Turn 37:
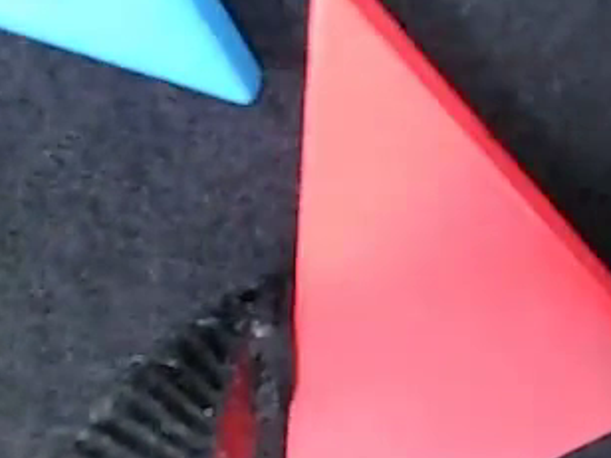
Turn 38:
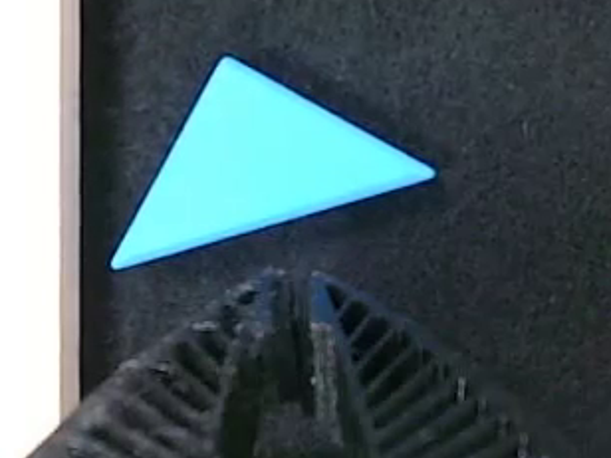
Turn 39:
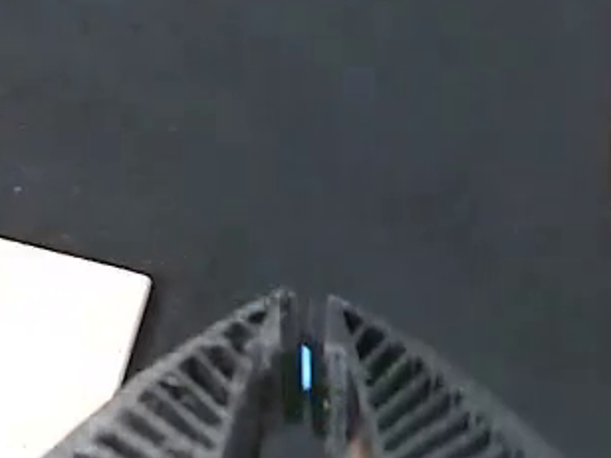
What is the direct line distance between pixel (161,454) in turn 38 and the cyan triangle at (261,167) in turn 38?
4.5 centimeters
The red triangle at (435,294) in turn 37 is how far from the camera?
10.8 centimeters
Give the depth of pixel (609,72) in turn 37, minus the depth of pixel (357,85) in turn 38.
-4.2 centimeters
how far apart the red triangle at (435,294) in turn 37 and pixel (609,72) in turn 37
3.4 centimeters
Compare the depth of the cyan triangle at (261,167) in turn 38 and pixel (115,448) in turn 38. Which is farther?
the cyan triangle at (261,167) in turn 38
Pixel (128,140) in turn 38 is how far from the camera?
13.6 centimeters
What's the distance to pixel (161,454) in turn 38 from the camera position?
9.6 centimeters
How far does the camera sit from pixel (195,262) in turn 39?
28.6 centimeters
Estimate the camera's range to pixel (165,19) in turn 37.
9.1 centimeters
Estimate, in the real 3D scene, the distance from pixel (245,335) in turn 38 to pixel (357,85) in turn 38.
4.2 centimeters
